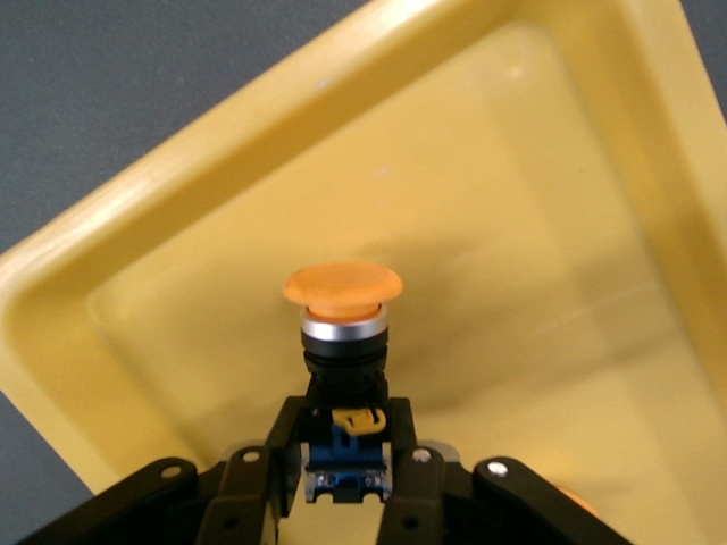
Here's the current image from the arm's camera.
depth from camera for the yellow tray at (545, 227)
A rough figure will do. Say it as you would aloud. Seventeen centimetres
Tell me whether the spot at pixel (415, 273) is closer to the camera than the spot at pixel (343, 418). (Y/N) N
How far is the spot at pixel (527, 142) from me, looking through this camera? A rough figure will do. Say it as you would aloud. Sixteen centimetres
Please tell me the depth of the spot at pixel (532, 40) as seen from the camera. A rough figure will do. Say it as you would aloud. Fifteen centimetres
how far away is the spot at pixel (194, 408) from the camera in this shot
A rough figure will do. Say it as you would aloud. Twenty centimetres
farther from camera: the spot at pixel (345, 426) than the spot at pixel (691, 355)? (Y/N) N
